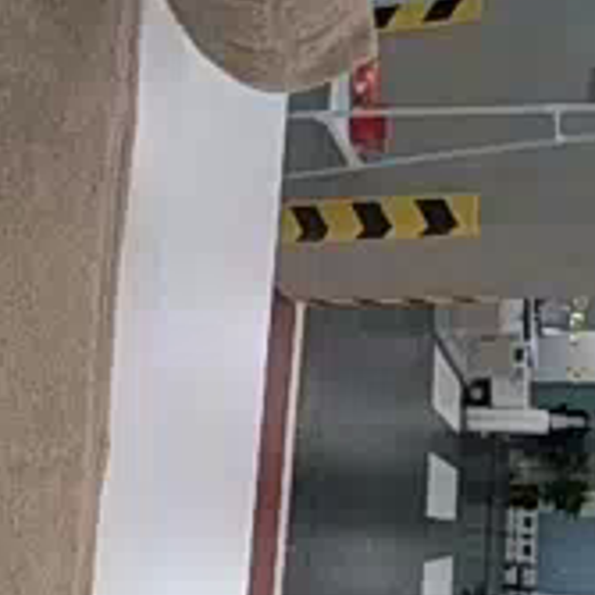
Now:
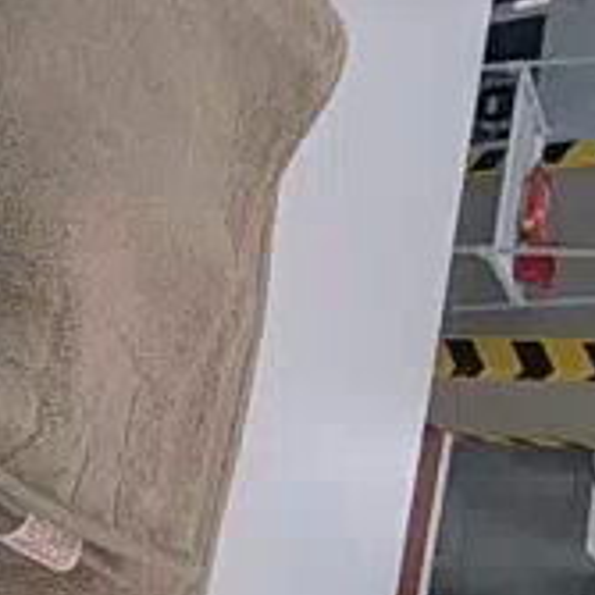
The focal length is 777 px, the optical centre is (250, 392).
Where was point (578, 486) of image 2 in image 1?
[422, 348]
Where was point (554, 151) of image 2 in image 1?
[381, 15]
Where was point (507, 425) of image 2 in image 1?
[353, 287]
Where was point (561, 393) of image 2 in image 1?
[398, 250]
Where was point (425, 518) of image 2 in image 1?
[286, 384]
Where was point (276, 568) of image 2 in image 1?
[172, 330]
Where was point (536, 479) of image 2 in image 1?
[383, 343]
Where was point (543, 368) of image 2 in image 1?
[381, 227]
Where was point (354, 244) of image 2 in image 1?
[209, 65]
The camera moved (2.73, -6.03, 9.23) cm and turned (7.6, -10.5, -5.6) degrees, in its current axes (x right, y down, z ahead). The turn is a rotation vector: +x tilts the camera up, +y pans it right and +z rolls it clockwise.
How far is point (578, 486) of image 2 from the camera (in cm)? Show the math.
Match in image 1: (422, 348)
Lens distortion: small
Corrected for the turn = (422, 348) rotated by (-7.6, 10.5, 5.6) degrees = (579, 477)
Disparity in y = 477 - 486 = -9 px, too small to triangulate
Estimated depth ≈ 562.1 cm
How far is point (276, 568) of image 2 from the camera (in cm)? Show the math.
Match in image 1: (172, 330)
Lens distortion: small
Corrected for the turn = (172, 330) rotated by (-7.6, 10.5, 5.6) degrees = (316, 433)
Disparity in y = 433 - 568 = -135 px
Pixels from centre = 433 - 392 = 41 px
Depth = (focal length · move down - pixels from centre · move ahead) / disparity = (777 · (-6.03) - 41 · 9.23) / (-135) = (-4685.31 - 378.43) / (-135) = -5063.74 / (-135) = 37.5 cm
